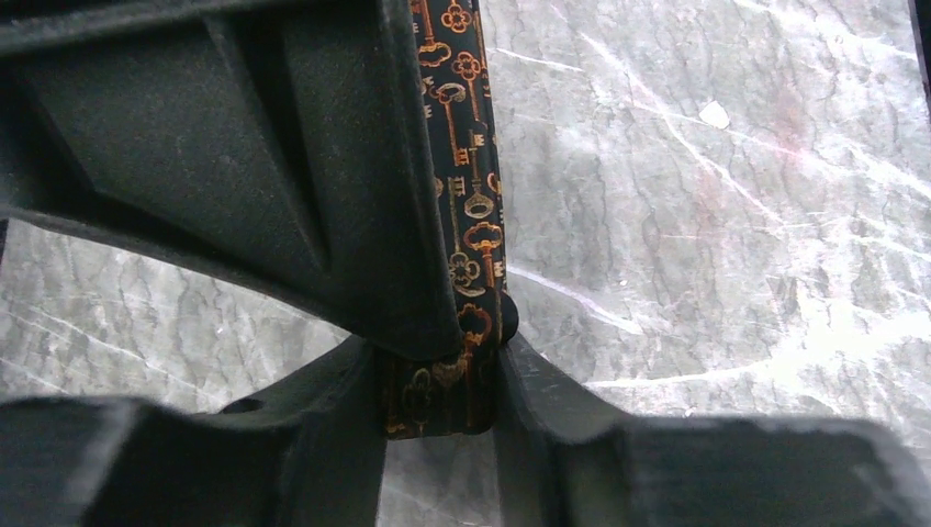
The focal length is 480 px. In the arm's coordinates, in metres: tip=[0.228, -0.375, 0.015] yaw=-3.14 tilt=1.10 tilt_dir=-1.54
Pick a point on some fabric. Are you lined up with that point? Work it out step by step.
Fabric: pixel (437, 394)
Going straight down, the gripper lands at: (444, 322)
Error right in the picture ≈ 0.001 m
Error up in the picture ≈ -0.021 m
Picture right, in the arm's axes = (cos(yaw), sin(yaw)) = (cos(-3.14), sin(-3.14)) = (-1.000, -0.002)
Picture up, in the arm's axes = (-sin(yaw), cos(yaw)) = (0.002, -1.000)
Move = error right × picture right + error up × picture up = 0.001 × (-1.000, -0.002) + (-0.021) × (0.002, -1.000) = (-0.001, 0.021) m
Goal = tip + move = (0.228, -0.375) + (-0.001, 0.021) = (0.227, -0.354) m
Length of the move = √((-0.001)² + 0.021²) = 0.021 m
Lined up (within 0.02 m)? 0.021 ≥ 0.02, so no
